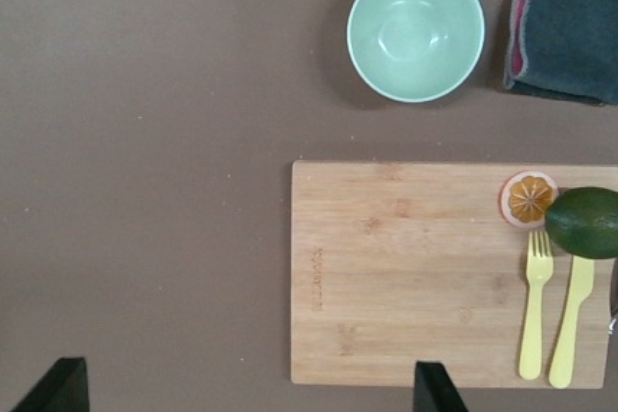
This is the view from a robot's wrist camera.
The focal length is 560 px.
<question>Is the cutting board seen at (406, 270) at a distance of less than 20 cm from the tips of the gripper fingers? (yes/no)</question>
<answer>No.</answer>
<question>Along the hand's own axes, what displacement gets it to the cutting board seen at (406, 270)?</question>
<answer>Right by 13.0 cm, down by 8.6 cm, forward by 39.4 cm.</answer>
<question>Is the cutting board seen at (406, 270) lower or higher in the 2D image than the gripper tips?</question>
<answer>Higher.</answer>
